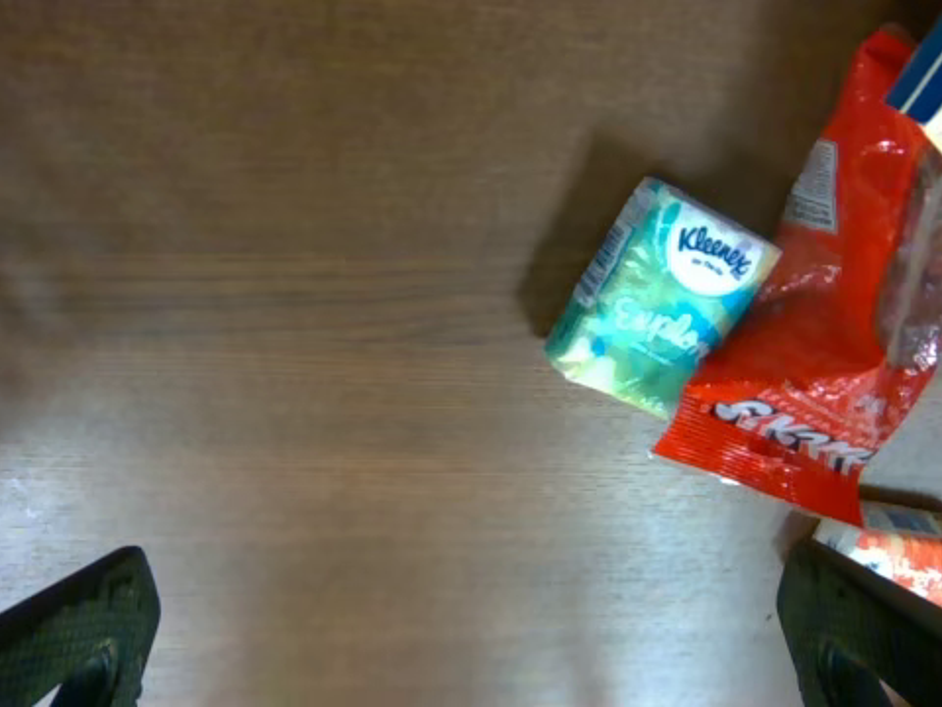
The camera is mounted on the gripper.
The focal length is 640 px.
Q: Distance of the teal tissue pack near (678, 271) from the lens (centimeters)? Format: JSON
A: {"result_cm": 21.4}
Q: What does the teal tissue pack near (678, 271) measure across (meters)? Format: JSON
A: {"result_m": 0.054}
